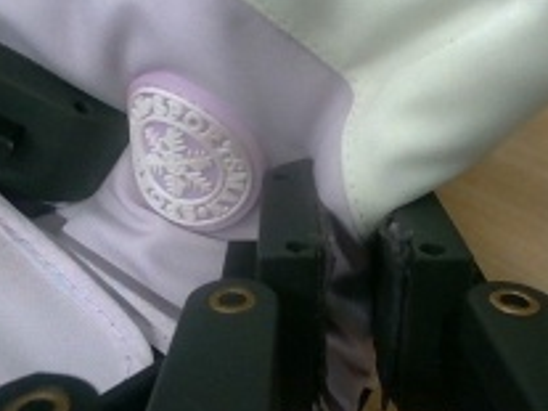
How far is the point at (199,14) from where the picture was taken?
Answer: 8.1 centimetres
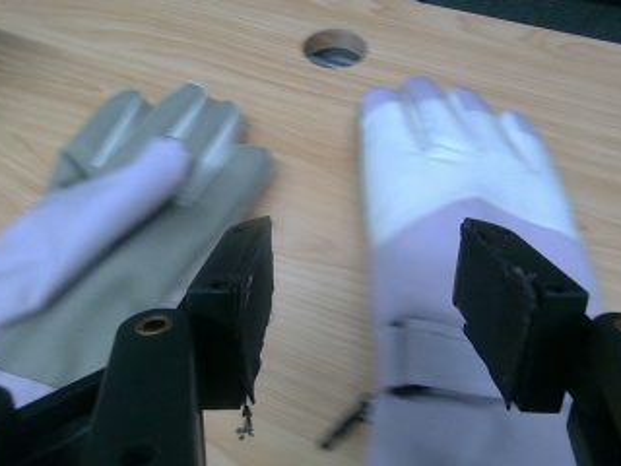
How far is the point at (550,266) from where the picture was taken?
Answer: 7.8 centimetres
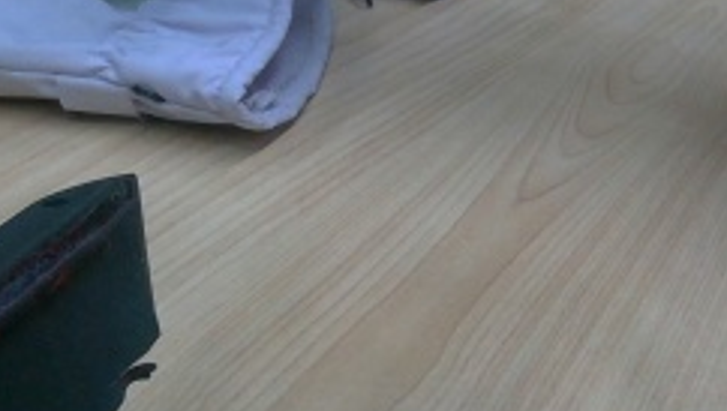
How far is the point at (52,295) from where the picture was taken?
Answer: 7.1 centimetres
